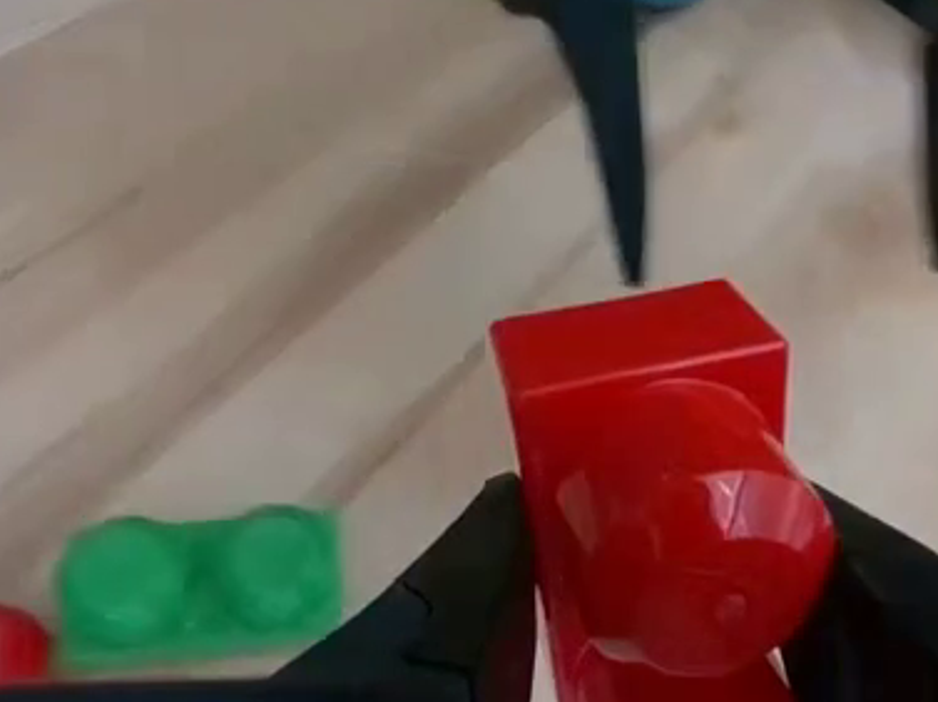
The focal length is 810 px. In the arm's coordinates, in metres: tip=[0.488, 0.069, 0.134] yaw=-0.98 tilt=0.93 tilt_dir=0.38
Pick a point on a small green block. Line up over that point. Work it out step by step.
Small green block: pixel (202, 591)
Going straight down, the gripper lands at: (649, 514)
Offset right in the image ≈ -0.069 m
Offset up in the image ≈ 0.012 m, after correcting for the viewing angle (in raw pixels, the point is below the landing spot)
Image right, in the arm's axes = (cos(yaw), sin(yaw)) = (cos(-0.98), sin(-0.98)) = (0.557, -0.830)
Image up, in the arm's axes = (-sin(yaw), cos(yaw)) = (0.830, 0.557)
Move = offset right * image right + offset up * image up = -0.069 * (0.557, -0.830) + 0.012 * (0.830, 0.557) = (-0.028, 0.064) m
Target = tip + move = (0.488, 0.069) + (-0.028, 0.064) = (0.460, 0.133) m
Distance to move = sqrt((-0.028)^2 + 0.064^2) = 0.070 m
Already lined up (within 0.02 m)? 0.070 >= 0.02, so no
